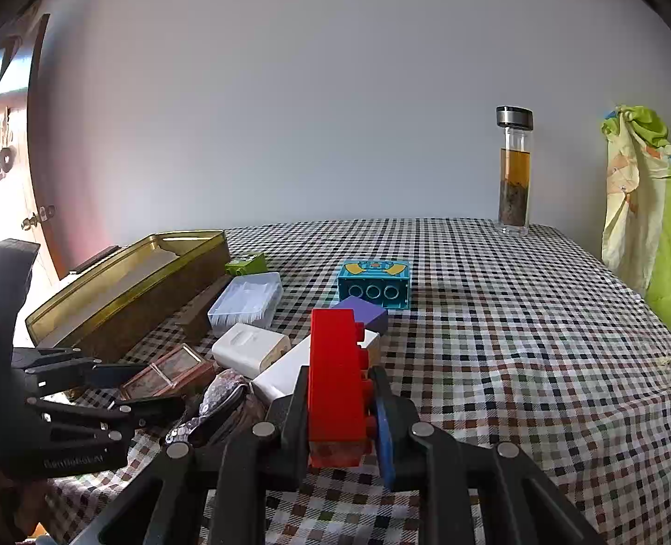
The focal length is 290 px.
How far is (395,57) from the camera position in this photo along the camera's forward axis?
384mm

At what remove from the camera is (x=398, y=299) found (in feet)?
0.80

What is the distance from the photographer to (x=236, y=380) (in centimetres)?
14.2

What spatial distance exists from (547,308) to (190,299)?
382mm

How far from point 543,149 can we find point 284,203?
1.688 feet

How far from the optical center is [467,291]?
26.2 centimetres

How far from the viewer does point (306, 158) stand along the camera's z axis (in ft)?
1.63

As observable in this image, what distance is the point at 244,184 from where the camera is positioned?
54.1 centimetres

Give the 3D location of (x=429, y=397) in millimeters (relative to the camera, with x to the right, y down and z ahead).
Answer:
(58, 75, 155)

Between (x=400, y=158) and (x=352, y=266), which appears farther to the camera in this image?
(x=400, y=158)

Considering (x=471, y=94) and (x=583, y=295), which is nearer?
(x=583, y=295)

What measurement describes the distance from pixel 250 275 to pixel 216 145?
389 millimetres

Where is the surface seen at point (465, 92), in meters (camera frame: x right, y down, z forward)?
(0.220, -0.319, 0.386)

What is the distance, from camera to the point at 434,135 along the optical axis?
0.43 metres

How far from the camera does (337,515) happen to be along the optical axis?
0.309 feet

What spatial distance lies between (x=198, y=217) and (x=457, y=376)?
24.12 inches

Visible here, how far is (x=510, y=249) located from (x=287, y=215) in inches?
15.88

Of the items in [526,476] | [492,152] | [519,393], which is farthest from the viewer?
[492,152]

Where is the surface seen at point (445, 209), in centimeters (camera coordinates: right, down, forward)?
(19.9, -11.9, 48.6)

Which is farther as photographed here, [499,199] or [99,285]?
[499,199]

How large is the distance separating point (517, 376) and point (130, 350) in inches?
13.06

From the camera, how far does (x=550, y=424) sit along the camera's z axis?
0.11 meters

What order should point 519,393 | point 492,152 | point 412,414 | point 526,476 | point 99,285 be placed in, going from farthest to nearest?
point 492,152 → point 99,285 → point 519,393 → point 412,414 → point 526,476
